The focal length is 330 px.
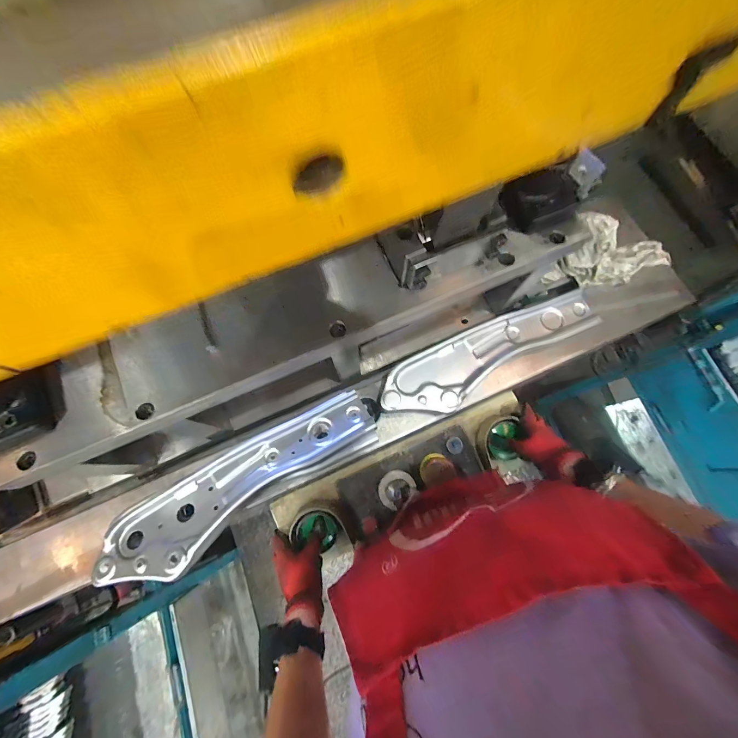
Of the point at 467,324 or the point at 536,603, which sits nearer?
the point at 536,603

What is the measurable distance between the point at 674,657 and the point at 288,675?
0.385 meters

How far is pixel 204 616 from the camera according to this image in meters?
0.930

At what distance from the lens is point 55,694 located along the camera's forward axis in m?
0.685

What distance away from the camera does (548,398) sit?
1.387 meters

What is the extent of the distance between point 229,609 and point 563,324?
55.58 inches

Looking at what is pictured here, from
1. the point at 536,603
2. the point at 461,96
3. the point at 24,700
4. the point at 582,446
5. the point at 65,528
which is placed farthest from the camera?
the point at 582,446

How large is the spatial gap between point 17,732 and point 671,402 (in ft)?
5.091

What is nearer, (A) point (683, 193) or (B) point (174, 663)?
(B) point (174, 663)

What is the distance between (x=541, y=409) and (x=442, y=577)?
1.329m

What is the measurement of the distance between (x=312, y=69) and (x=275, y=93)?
1.3cm

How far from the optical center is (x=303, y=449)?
19.99 inches

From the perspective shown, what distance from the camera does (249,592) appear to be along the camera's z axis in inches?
48.12

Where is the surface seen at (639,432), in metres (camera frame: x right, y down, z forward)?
(1.093, 0.261, 1.340)

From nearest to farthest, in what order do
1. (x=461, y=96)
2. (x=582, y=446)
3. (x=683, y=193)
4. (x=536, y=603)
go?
1. (x=461, y=96)
2. (x=536, y=603)
3. (x=582, y=446)
4. (x=683, y=193)

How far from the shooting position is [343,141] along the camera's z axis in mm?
122

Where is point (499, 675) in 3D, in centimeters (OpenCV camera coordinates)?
(7.1, 16.8, 18.0)

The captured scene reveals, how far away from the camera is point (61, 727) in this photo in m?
0.676

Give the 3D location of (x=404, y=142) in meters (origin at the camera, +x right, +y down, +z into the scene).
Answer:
(0.014, -0.091, 0.133)

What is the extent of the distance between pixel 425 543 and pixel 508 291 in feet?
1.424

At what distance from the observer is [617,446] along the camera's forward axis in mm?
1337

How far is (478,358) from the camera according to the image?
0.592 metres

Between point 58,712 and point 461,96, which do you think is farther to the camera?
point 58,712
